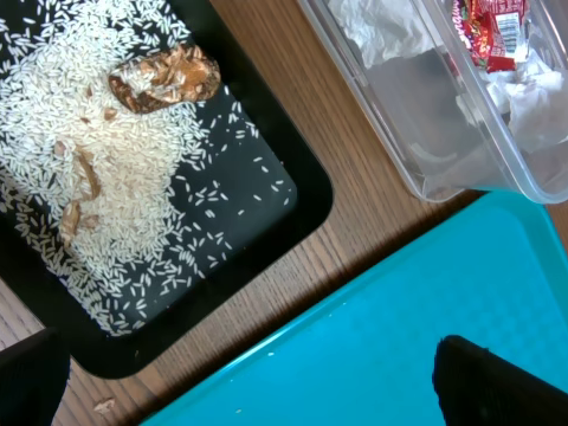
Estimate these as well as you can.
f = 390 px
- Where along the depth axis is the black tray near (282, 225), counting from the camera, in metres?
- About 0.275 m
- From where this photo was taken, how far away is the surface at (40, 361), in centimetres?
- About 7.9 cm
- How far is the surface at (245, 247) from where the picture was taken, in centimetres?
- About 27.1 cm
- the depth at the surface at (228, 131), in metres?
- About 0.263 m
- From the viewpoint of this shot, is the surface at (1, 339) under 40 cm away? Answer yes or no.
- Yes
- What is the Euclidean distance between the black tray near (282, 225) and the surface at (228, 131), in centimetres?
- About 7.5 cm
